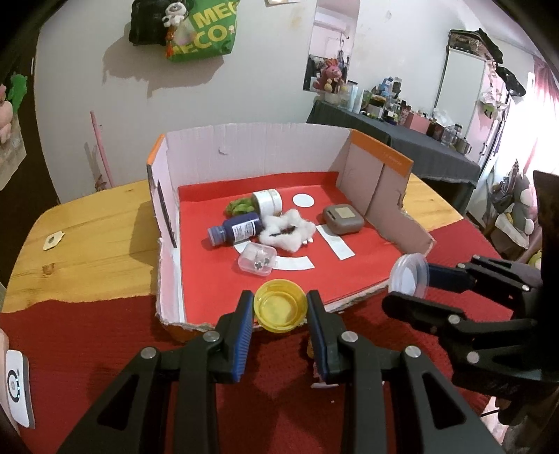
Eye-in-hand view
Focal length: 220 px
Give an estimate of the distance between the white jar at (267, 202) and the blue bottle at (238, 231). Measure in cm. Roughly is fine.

6cm

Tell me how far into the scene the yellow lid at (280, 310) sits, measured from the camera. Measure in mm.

113mm

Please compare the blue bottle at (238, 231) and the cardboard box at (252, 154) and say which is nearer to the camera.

the blue bottle

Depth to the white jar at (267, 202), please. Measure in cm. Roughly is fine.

26cm

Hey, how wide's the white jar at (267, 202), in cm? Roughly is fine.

3cm

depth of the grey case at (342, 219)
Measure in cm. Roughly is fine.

26cm

